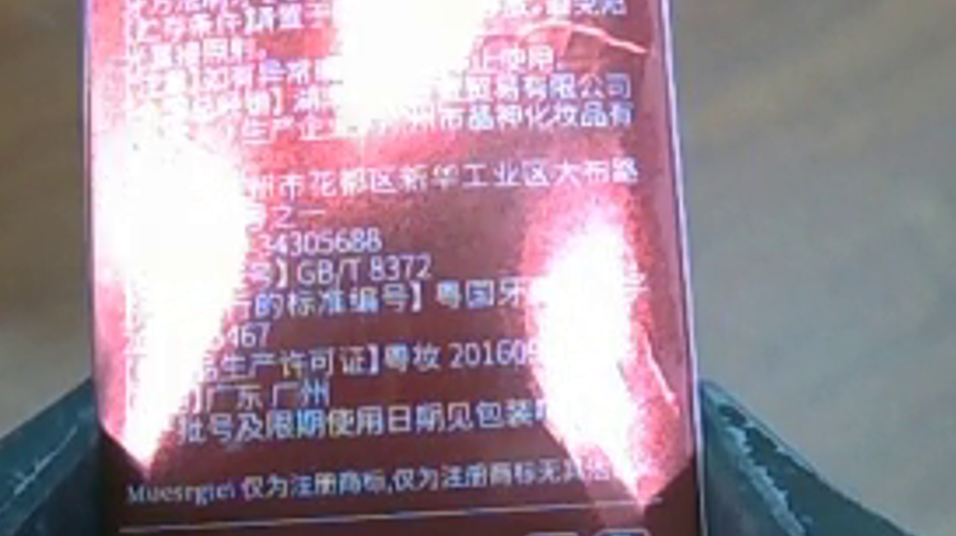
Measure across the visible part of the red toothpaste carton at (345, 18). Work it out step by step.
Real size ≈ 5.4 cm
Edges: (90, 23), (664, 12)
Size in the image = √((664 − 90)² + (23 − 12)²) = 574 px
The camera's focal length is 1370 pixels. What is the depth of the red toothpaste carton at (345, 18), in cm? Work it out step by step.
Distance = focal length × real size / size in the image = 1370 × 5.4 / 574 = 12.9 cm
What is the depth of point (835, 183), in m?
0.42
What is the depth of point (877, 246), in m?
0.41
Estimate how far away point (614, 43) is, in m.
0.13
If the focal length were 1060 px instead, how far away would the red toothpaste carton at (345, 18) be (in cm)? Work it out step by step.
Distance = focal length × real size / size in the image = 1060 × 5.4 / 574 = 10.0 cm
